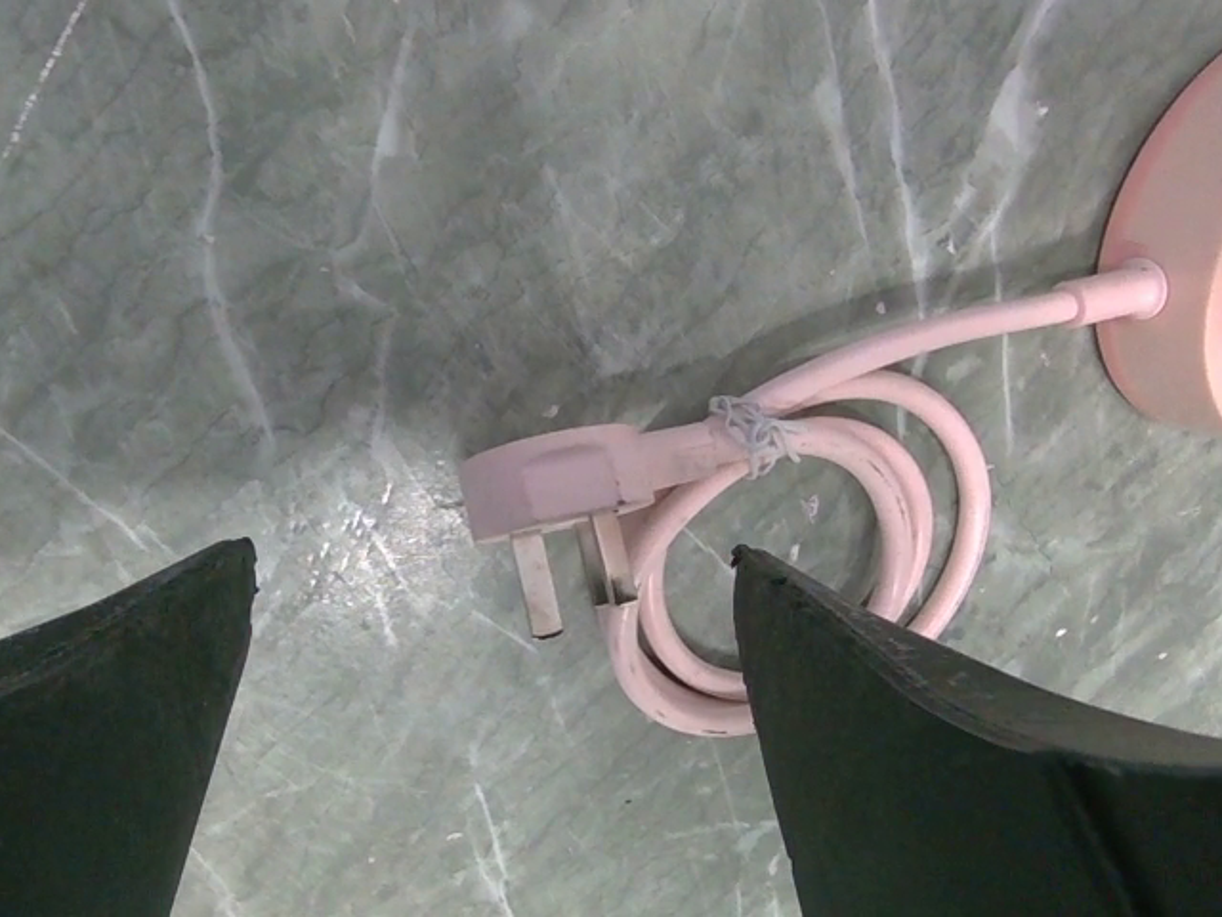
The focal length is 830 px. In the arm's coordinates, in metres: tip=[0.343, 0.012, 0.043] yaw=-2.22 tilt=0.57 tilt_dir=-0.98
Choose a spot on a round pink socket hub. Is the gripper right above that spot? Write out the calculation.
Round pink socket hub: at (1221, 367)
Where the gripper would land: (475, 517)
Gap right in the picture ≈ 0.160 m
Gap up in the picture ≈ 0.029 m
Picture right, in the arm's axes = (cos(yaw), sin(yaw)) = (cos(-2.22), sin(-2.22)) = (-0.605, -0.797)
Picture up, in the arm's axes = (-sin(yaw), cos(yaw)) = (0.797, -0.605)
Move = gap right × picture right + gap up × picture up = 0.160 × (-0.605, -0.797) + 0.029 × (0.797, -0.605) = (-0.074, -0.145) m
Target = tip + move = (0.343, 0.012) + (-0.074, -0.145) = (0.269, -0.133) m
Length of the move = √((-0.074)² + (-0.145)²) = 0.163 m
Lined up (within 0.02 m)? 0.163 ≥ 0.02, so no
